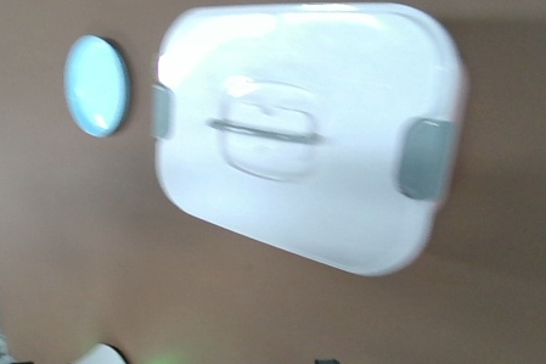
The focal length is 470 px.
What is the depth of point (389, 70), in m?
0.385
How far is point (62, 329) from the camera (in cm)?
120.9
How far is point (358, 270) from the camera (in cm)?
44.0
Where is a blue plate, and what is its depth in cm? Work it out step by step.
Position in the image: (96, 72)
Opposite edges: (96, 37), (96, 135)
Size in the image = 135 − 37 = 98 px
Real size ≈ 18.5 cm
Depth = focal length × real size ÷ size in the image = 470 × 18.5 ÷ 98 = 88.7 cm
